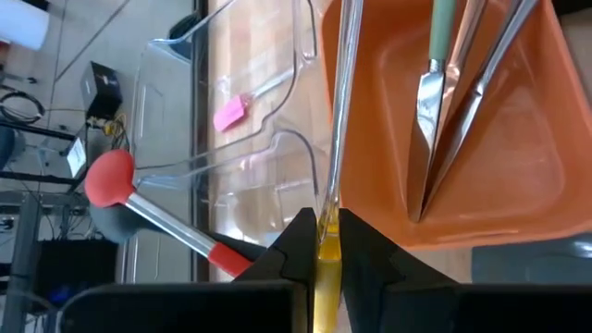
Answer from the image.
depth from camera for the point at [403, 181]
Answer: 255 mm
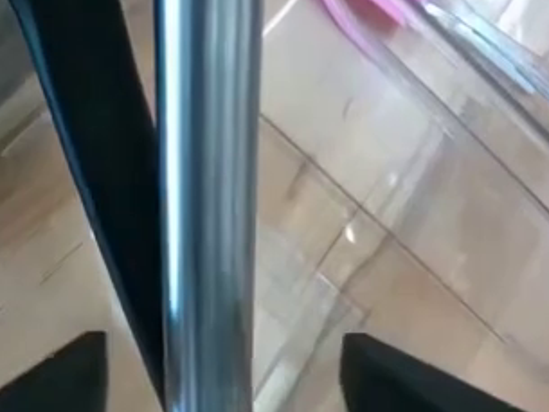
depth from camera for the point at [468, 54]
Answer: 261 mm
